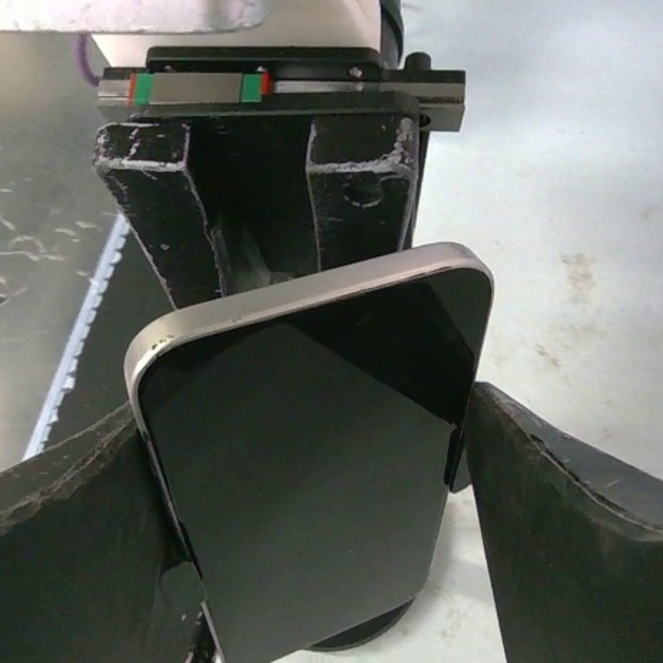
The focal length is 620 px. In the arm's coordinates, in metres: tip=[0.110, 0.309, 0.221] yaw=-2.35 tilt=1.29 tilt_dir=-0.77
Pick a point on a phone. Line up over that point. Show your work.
Phone: pixel (299, 380)
Going straight down, the gripper lands at: (321, 394)
Gap right in the image ~ -0.002 m
Gap up in the image ~ -0.008 m, after correcting for the viewing angle (in raw pixels, the point is above the landing spot)
Image right, in the arm's axes = (cos(yaw), sin(yaw)) = (cos(-2.35), sin(-2.35)) = (-0.703, -0.711)
Image up, in the arm's axes = (-sin(yaw), cos(yaw)) = (0.711, -0.703)
Move = gap right * image right + gap up * image up = -0.002 * (-0.703, -0.711) + (-0.008) * (0.711, -0.703) = (-0.004, 0.007) m
Target = tip + move = (0.110, 0.309) + (-0.004, 0.007) = (0.106, 0.316) m
Distance to move = sqrt((-0.004)**2 + 0.007**2) = 0.008 m
Lined up before moving (within 0.02 m)? 0.008 < 0.02, so yes
